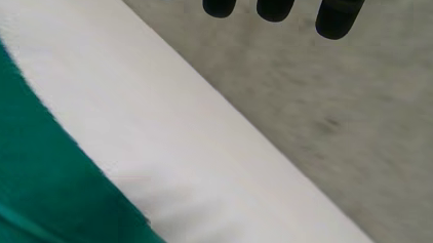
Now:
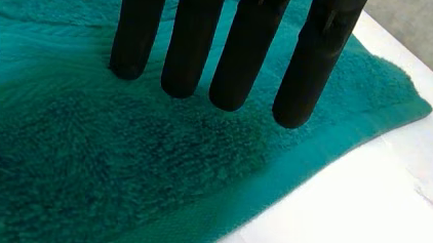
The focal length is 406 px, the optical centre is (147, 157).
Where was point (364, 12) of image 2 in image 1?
[308, 184]
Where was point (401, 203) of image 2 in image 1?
out of view
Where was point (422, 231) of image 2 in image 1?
out of view
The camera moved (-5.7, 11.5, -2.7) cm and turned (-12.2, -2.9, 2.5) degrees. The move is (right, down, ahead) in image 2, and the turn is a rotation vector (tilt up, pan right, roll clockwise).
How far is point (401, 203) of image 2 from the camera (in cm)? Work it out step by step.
Same point in image 1: out of view, so can't triangulate
Depth ≈ 21.0 cm
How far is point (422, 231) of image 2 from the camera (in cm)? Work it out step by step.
Same point in image 1: out of view, so can't triangulate
Depth ≈ 20.3 cm
